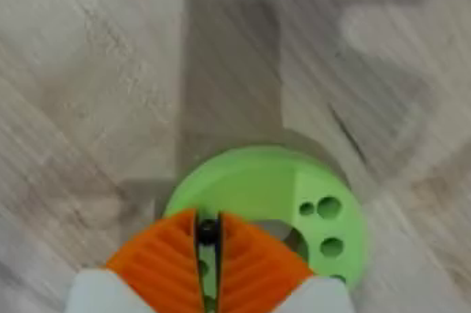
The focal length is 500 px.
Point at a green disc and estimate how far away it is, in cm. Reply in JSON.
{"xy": [262, 181], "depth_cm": 19.5}
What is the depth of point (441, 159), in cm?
21.4
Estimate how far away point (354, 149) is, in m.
0.21
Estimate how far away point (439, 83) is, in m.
0.20
